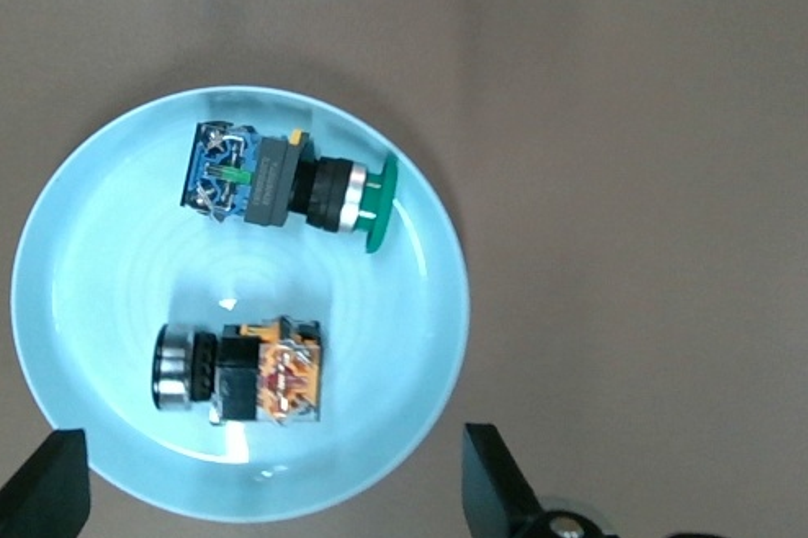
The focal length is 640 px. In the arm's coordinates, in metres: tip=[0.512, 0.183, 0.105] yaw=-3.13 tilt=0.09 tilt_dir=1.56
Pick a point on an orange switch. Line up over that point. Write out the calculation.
Orange switch: at (252, 373)
Going straight down, the gripper lands at: (295, 297)
Error right in the image ≈ -0.016 m
Error up in the image ≈ -0.021 m
Image right, in the arm's axes = (cos(yaw), sin(yaw)) = (cos(-3.13), sin(-3.13)) = (-1.000, -0.012)
Image up, in the arm's axes = (-sin(yaw), cos(yaw)) = (0.012, -1.000)
Move = error right × image right + error up × image up = -0.016 × (-1.000, -0.012) + (-0.021) × (0.012, -1.000) = (0.016, 0.021) m
New position = tip + move = (0.512, 0.183) + (0.016, 0.021) = (0.528, 0.204) m
Distance to move = √(0.016² + 0.021²) = 0.026 m
Lined up to begin with (within 0.02 m)? 0.026 ≥ 0.02, so no
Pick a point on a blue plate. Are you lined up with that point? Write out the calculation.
Blue plate: at (110, 275)
Going straight down, the gripper lands at: (295, 297)
Error right in the image ≈ -0.079 m
Error up in the image ≈ 0.012 m
Image right, in the arm's axes = (cos(yaw), sin(yaw)) = (cos(-3.13), sin(-3.13)) = (-1.000, -0.012)
Image up, in the arm's axes = (-sin(yaw), cos(yaw)) = (0.012, -1.000)
Move = error right × image right + error up × image up = -0.079 × (-1.000, -0.012) + 0.012 × (0.012, -1.000) = (0.079, -0.011) m
New position = tip + move = (0.512, 0.183) + (0.079, -0.011) = (0.591, 0.172) m
Distance to move = √(0.079² + (-0.011)²) = 0.080 m
Lined up (within 0.02 m)? 0.080 ≥ 0.02, so no
